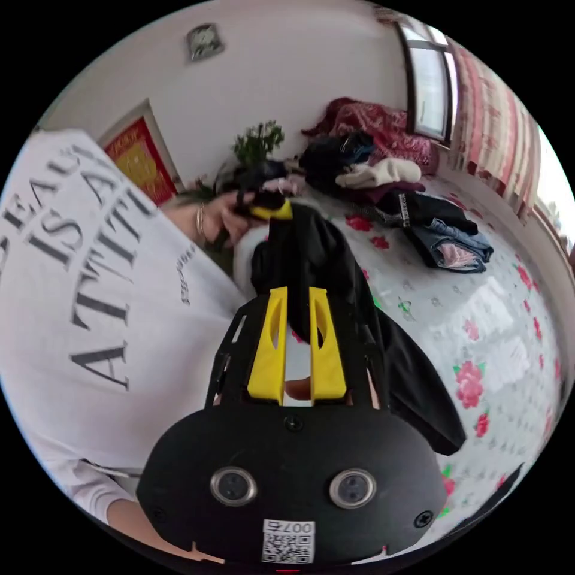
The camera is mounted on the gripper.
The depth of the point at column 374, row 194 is 61.9 cm.
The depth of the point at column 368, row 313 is 41.3 cm.
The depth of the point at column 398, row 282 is 50.5 cm.
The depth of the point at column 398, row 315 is 43.9 cm.
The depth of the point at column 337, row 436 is 3.9 cm.
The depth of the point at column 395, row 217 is 64.3 cm.
